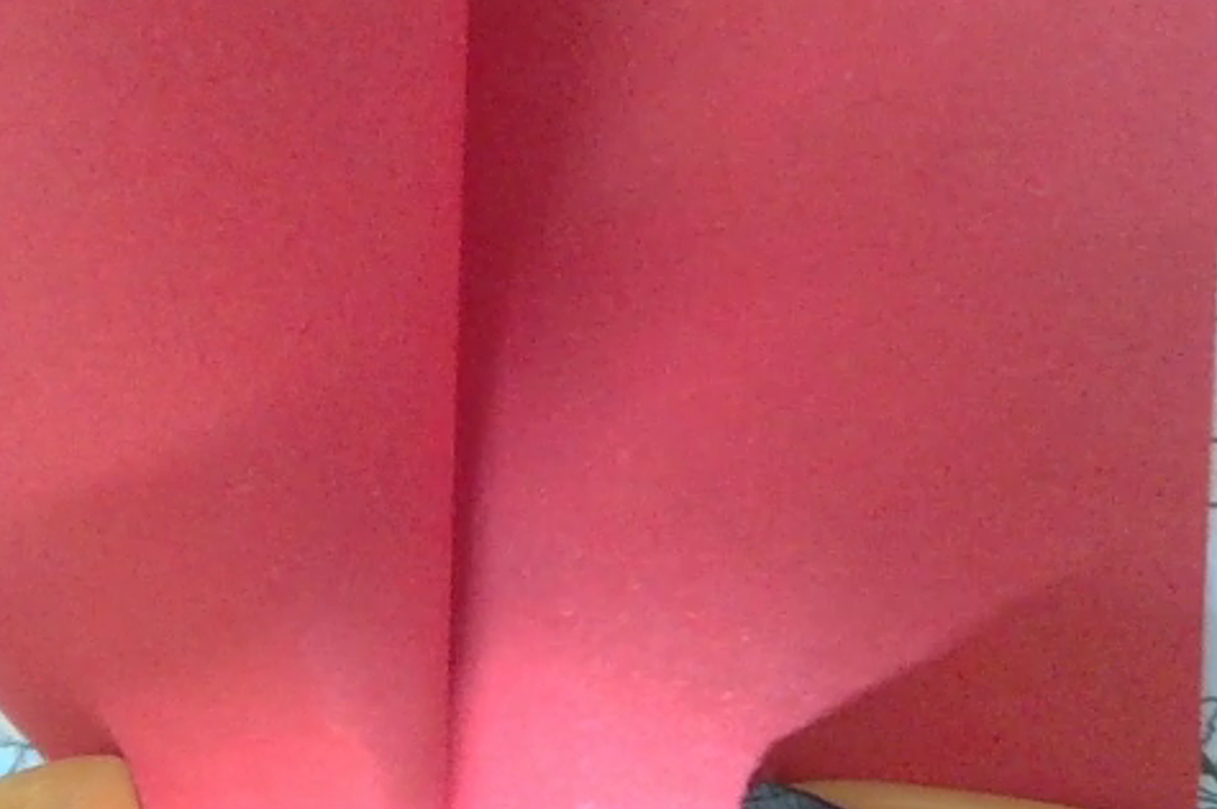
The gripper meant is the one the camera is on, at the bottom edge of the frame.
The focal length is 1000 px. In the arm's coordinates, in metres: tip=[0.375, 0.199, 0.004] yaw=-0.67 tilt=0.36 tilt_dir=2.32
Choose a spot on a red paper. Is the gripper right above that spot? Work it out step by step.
Red paper: at (836, 152)
Where the gripper would land: (478, 794)
Error right in the picture ≈ 0.025 m
Error up in the picture ≈ 0.060 m
Picture right, in the arm's axes = (cos(yaw), sin(yaw)) = (cos(-0.67), sin(-0.67)) = (0.784, -0.621)
Picture up, in the arm's axes = (-sin(yaw), cos(yaw)) = (0.621, 0.784)
Move = error right × picture right + error up × picture up = 0.025 × (0.784, -0.621) + 0.060 × (0.621, 0.784) = (0.057, 0.032) m
Goal = tip + move = (0.375, 0.199) + (0.057, 0.032) = (0.432, 0.231) m
Length of the move = √(0.057² + 0.032²) = 0.065 m
Lined up (within 0.02 m)? 0.065 ≥ 0.02, so no
